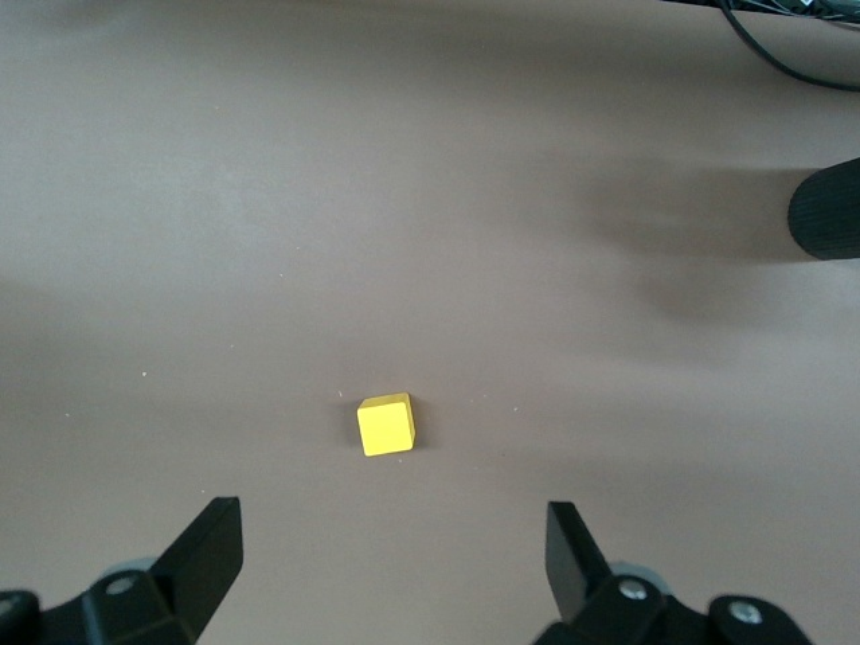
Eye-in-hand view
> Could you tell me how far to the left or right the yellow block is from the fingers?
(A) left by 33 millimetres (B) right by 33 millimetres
(A) left by 33 millimetres
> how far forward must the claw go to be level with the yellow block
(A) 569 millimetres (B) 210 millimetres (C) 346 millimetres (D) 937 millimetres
(C) 346 millimetres
